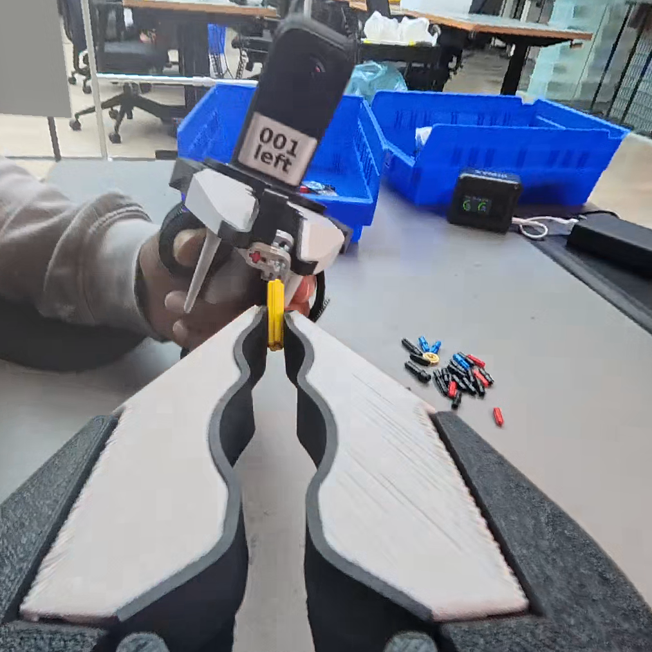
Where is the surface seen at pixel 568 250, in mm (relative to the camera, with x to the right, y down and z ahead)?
(279, -83, 647)

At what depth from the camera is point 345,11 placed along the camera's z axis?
4.570 meters

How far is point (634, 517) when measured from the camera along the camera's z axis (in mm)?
310

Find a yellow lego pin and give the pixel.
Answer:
(275, 316)

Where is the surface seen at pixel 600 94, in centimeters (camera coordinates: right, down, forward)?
(256.6, -216.0, 543.0)

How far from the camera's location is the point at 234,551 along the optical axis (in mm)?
69

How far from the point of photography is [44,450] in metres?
0.289

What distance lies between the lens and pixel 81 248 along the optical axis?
0.332 m

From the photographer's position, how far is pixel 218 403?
0.313 feet

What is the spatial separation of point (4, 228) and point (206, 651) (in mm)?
300

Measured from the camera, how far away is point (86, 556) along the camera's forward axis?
0.212 feet

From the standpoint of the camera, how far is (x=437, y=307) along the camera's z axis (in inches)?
19.47
